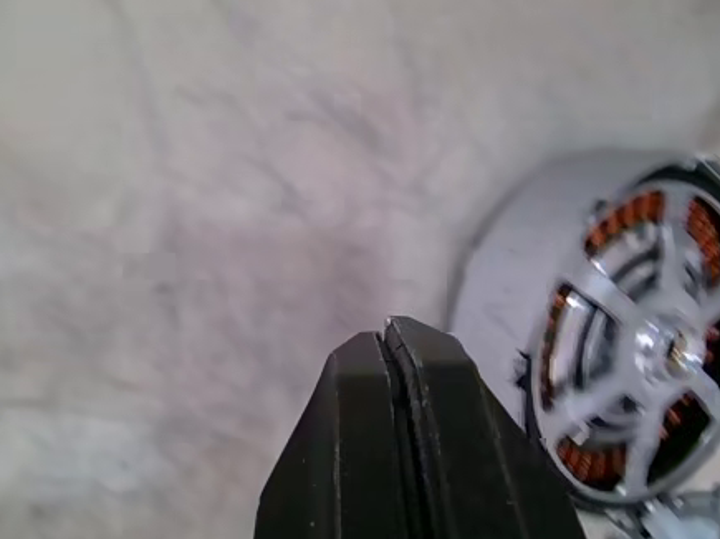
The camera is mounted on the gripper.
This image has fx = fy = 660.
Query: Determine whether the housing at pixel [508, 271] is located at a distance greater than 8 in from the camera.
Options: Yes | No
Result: No
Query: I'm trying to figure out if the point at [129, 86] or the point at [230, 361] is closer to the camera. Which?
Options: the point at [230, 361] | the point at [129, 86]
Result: the point at [129, 86]
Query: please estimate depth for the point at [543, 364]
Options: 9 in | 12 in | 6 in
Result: 6 in
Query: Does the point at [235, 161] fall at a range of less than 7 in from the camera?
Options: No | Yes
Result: Yes
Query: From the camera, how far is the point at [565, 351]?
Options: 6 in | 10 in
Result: 6 in
